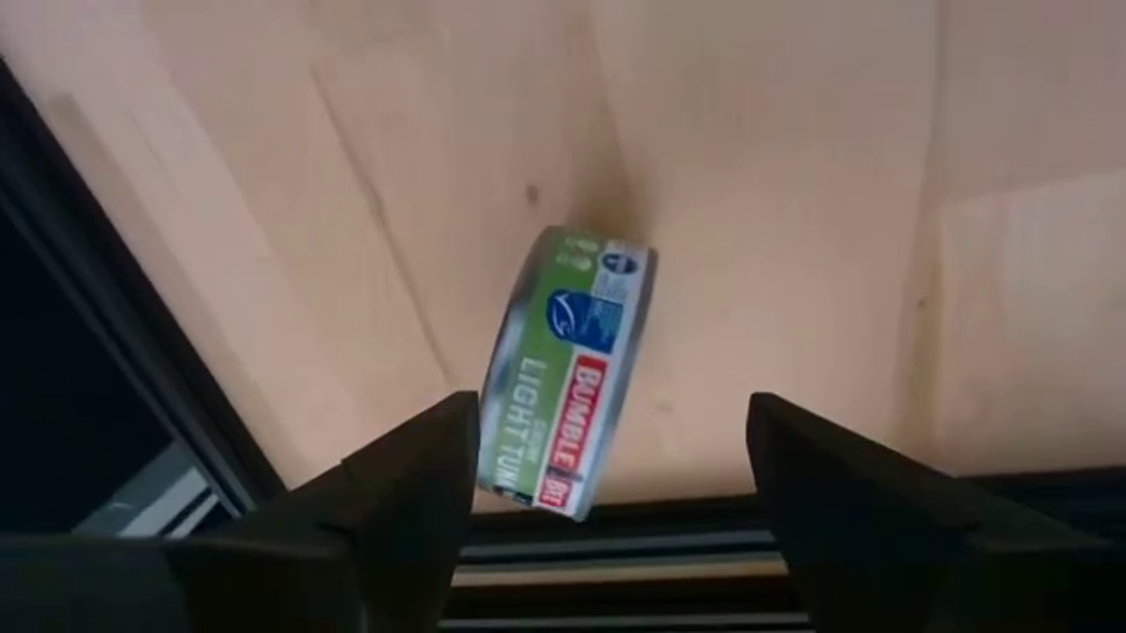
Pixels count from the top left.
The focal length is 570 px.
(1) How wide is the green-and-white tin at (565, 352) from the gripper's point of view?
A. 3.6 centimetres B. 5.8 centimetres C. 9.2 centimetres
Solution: A
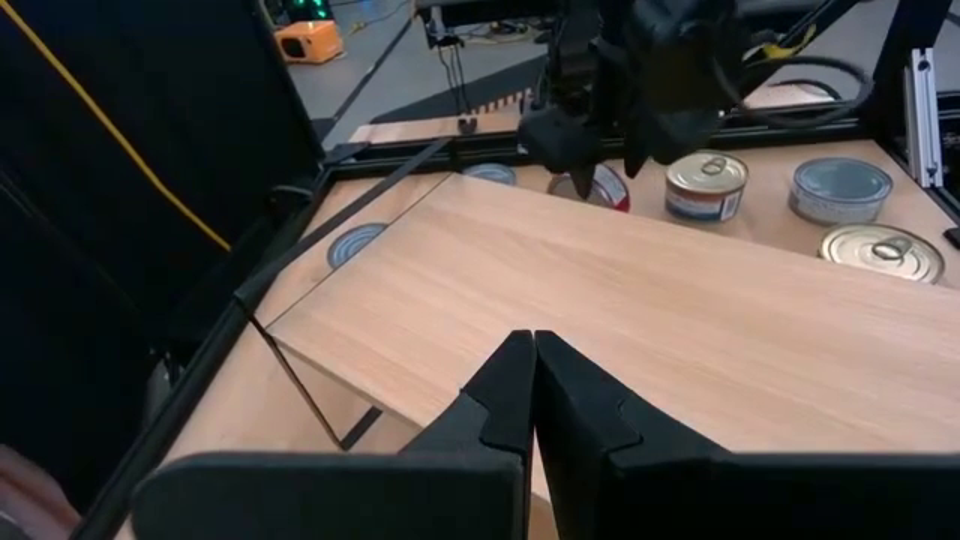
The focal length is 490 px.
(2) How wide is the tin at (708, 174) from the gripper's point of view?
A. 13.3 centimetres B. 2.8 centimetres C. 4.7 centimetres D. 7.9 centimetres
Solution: D
